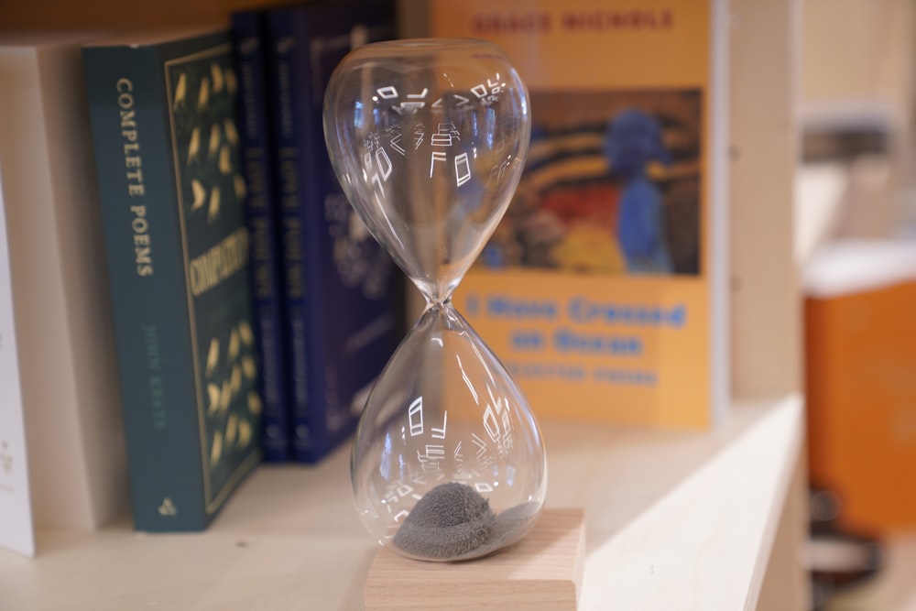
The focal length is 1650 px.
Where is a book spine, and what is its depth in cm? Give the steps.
Position in the image: (146, 285)
Endpoints: (120, 47), (171, 530)
Apparent span = √((171 − 120)² + (530 − 47)²) = 486 px
Actual span ≈ 18.8 cm
Distance = focal length × actual span ÷ apparent span = 1650 × 18.8 ÷ 486 = 63.8 cm
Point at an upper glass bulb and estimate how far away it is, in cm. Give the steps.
Position in the image: (429, 148)
Endpoints: (418, 40), (443, 300)
Apparent span = √((443 − 418)² + (300 − 40)²) = 261 px
Actual span ≈ 8.8 cm
Distance = focal length × actual span ÷ apparent span = 1650 × 8.8 ÷ 261 = 55.6 cm
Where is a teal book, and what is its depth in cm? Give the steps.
Position in the image: (179, 270)
Endpoints: (160, 32), (197, 527)
Apparent span = √((197 − 160)² + (527 − 32)²) = 496 px
Actual span ≈ 19.4 cm
Distance = focal length × actual span ÷ apparent span = 1650 × 19.4 ÷ 496 = 64.5 cm
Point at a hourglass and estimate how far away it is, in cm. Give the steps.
Position in the image: (434, 229)
Endpoints: (419, 42), (452, 559)
Apparent span = √((452 − 419)² + (559 − 42)²) = 518 px
Actual span ≈ 18.0 cm
Distance = focal length × actual span ÷ apparent span = 1650 × 18.0 ÷ 518 = 57.3 cm
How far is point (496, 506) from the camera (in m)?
0.58
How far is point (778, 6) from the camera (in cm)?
73.0
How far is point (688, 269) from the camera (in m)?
0.72
